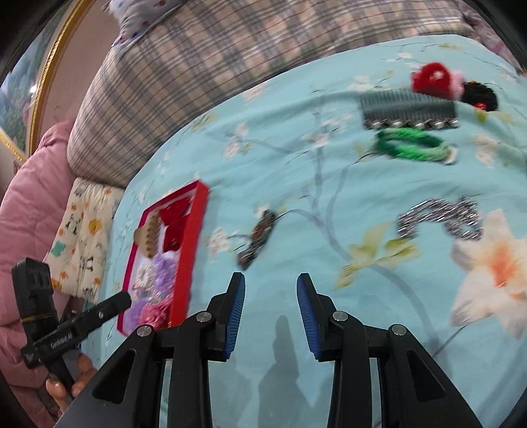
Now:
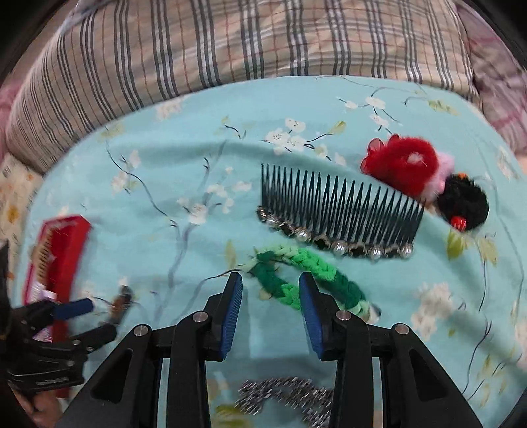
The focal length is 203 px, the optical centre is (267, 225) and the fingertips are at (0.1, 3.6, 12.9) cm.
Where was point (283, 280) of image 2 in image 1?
[395, 144]
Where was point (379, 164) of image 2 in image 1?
[420, 84]
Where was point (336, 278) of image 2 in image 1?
[424, 136]
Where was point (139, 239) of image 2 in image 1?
[272, 174]
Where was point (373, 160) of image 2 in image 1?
[417, 83]
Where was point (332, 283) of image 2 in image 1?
[422, 137]
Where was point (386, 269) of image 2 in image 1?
[448, 132]
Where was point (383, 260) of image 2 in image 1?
[444, 129]
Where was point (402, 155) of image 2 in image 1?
[430, 75]
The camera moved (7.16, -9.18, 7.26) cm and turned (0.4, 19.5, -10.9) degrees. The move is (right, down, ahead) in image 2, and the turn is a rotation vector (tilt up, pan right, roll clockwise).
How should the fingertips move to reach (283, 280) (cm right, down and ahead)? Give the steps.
Same point in image 1: (395, 144)
Lens distortion: too large to triangulate
Depth by eye ≈ 12.6 cm
Right of the camera = (x − centre x) × depth ÷ focal length = (283 − 267) × 12.6 ÷ 203 = 1.0 cm
Down from the camera = (y − centre y) × depth ÷ focal length = (280 − 225) × 12.6 ÷ 203 = 3.4 cm
Offset = (right, down, depth) − fingertips = (1.0, 3.4, 12.6) − (0.1, 3.6, 12.9) = (0.9, -0.2, -0.3) cm
Between the fingers? yes
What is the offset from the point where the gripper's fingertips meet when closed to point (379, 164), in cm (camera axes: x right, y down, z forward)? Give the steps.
Same point in image 1: (420, 84)
Lens distortion: too large to triangulate
Depth by eye ≈ 13.4 cm
Right of the camera ≈ 8.6 cm
Down from the camera ≈ -4.7 cm
Offset = (right, down, depth) − fingertips = (8.6, -4.7, 13.4) − (0.1, 3.6, 12.9) = (8.5, -8.3, 0.5) cm
Between the fingers? no
